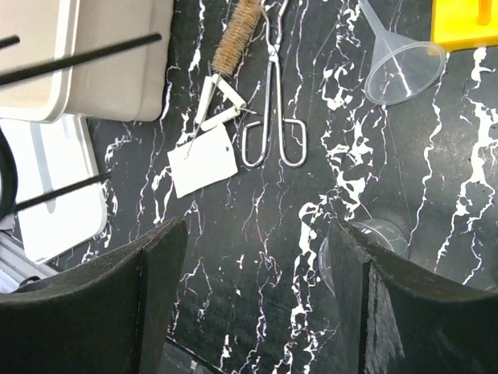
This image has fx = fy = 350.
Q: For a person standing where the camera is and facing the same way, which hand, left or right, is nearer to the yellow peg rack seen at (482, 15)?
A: Right.
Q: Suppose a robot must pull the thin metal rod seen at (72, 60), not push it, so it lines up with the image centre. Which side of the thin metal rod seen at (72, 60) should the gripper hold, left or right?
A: Right.
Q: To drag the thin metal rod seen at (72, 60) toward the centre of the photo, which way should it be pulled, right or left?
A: Right.
